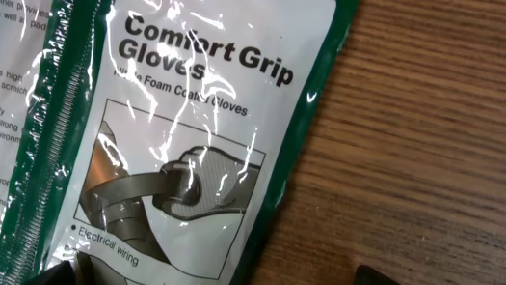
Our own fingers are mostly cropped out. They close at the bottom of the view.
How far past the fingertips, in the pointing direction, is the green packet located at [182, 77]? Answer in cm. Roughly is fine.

I'd say 2 centimeters.

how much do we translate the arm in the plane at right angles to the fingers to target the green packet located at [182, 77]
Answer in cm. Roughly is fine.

Move 1 centimeter to the left and 6 centimeters up.

